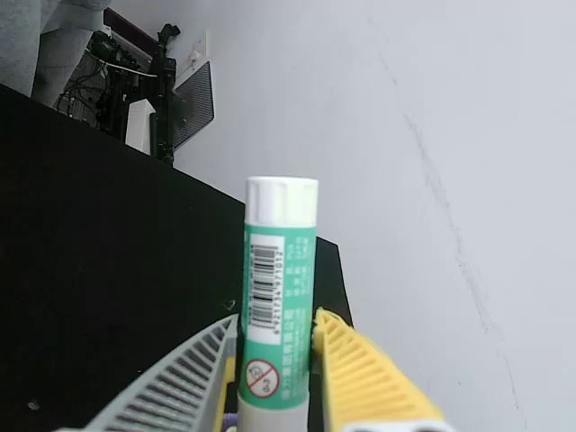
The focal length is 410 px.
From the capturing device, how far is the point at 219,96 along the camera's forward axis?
1.092 meters

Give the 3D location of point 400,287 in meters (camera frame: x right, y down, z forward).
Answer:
(0.201, 0.123, 0.672)

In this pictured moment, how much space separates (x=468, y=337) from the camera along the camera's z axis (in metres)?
0.588

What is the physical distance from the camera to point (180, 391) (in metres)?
0.109

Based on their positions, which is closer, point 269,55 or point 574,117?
point 574,117

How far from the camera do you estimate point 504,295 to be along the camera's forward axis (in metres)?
0.568

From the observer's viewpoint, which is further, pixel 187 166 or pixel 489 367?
pixel 187 166

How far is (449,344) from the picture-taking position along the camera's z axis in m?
0.604

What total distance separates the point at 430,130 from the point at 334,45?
0.317 meters

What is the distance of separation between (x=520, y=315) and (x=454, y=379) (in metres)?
0.130

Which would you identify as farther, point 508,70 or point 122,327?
point 508,70

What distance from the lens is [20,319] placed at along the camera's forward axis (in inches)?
13.77

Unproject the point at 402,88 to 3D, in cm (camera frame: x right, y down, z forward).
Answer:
(22.8, -22.7, 75.4)

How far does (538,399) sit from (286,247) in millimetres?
539

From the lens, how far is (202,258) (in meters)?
0.532

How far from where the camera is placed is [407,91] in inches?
29.36

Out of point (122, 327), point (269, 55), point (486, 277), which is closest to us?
point (122, 327)

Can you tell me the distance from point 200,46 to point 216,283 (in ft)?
2.934

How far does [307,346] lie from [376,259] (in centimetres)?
58.8

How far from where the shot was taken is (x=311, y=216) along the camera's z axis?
5.80 inches

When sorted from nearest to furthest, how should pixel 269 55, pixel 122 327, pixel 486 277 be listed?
pixel 122 327, pixel 486 277, pixel 269 55

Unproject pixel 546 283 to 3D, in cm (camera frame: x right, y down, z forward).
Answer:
(35.1, 9.3, 53.7)

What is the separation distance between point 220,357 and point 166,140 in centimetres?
110.0
